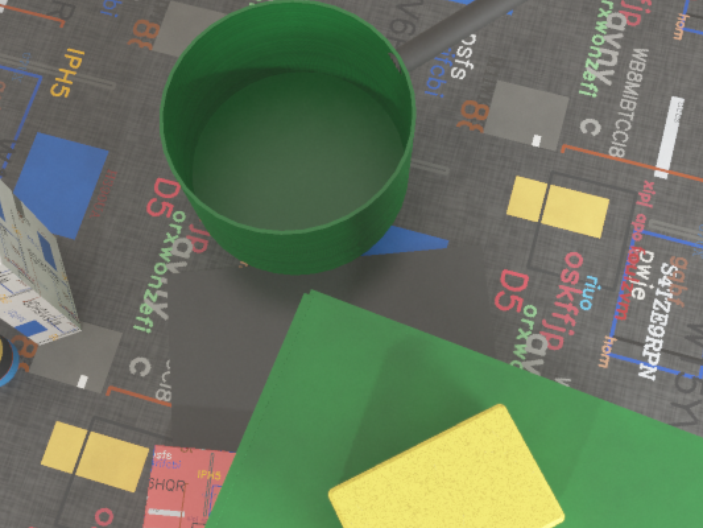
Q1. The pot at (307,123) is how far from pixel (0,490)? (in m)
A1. about 0.405 metres

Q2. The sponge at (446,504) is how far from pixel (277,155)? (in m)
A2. about 0.479 metres

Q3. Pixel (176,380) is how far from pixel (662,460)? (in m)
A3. about 0.443 metres

